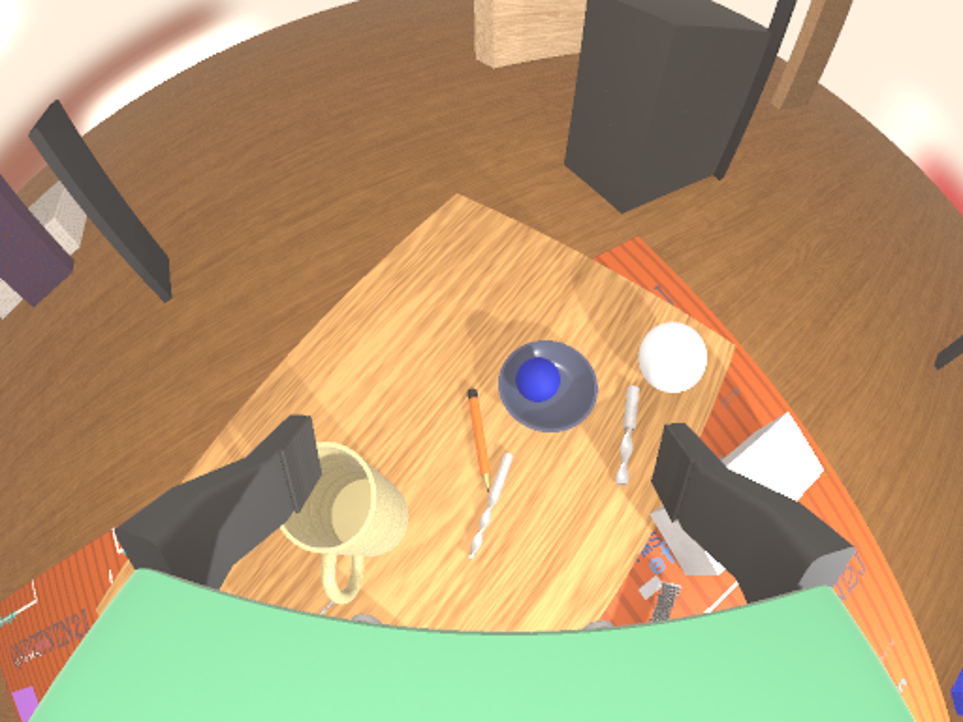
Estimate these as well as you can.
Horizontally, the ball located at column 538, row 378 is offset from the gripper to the right.
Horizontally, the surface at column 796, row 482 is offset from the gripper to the right.
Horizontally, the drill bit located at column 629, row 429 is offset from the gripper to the right.
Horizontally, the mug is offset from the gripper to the left.
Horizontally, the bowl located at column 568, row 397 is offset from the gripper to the right.
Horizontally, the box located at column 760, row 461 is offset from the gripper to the right.
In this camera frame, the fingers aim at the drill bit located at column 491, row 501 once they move down.
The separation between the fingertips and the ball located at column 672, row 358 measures 27.5 cm.
